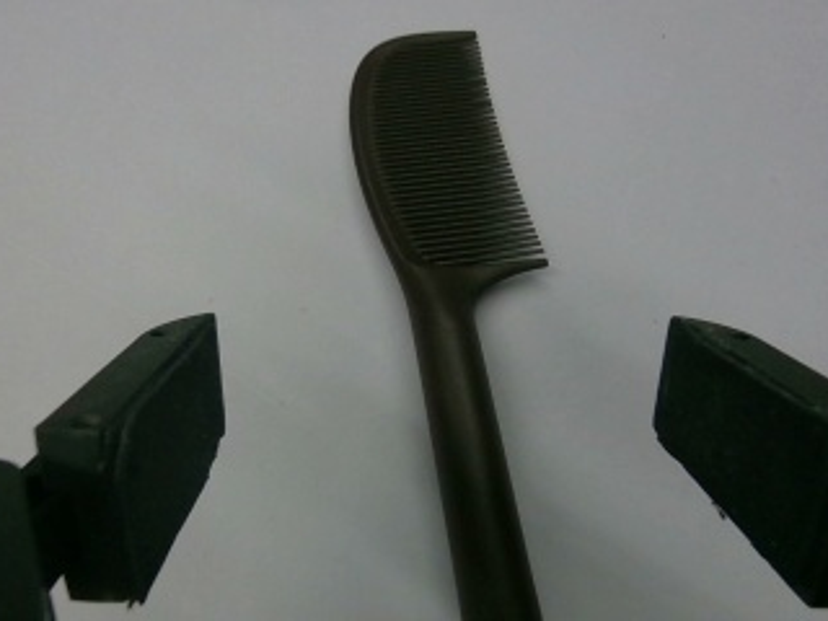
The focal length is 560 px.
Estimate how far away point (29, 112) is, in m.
0.214
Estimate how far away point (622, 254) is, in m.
0.178
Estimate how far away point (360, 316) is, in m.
0.176
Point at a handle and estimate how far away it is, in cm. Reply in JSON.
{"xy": [495, 588], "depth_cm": 13.2}
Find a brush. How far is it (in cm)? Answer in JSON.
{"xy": [441, 192], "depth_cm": 18.2}
